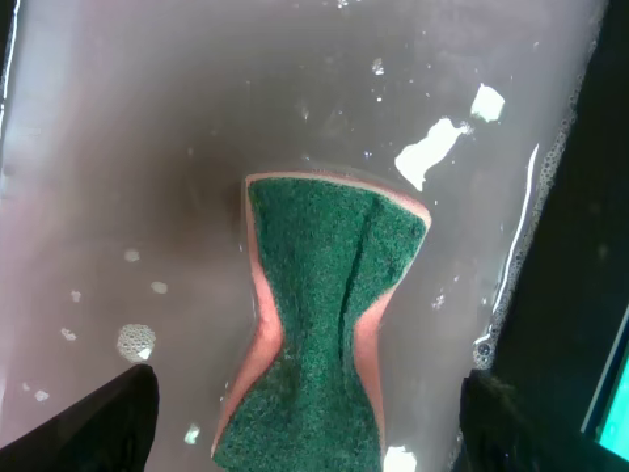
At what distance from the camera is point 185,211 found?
136mm

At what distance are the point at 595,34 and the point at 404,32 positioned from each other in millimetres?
58

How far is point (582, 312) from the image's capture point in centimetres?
11.4

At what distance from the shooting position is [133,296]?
0.139 m

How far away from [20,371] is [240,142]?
10.8cm

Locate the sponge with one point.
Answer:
(329, 262)

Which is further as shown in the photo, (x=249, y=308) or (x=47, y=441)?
(x=249, y=308)

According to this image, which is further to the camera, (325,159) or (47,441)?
(325,159)

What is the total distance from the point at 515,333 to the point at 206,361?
102 millimetres

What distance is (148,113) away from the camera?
131 millimetres

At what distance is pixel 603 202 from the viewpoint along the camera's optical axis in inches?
4.51

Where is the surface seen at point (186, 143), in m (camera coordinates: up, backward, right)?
(0.029, -0.133, -0.040)

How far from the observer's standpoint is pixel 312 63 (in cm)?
13.0

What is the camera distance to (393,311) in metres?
0.141

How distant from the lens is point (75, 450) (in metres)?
0.063

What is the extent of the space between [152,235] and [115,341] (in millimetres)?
39

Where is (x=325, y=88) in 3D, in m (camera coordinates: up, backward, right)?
(0.045, -0.131, 0.003)
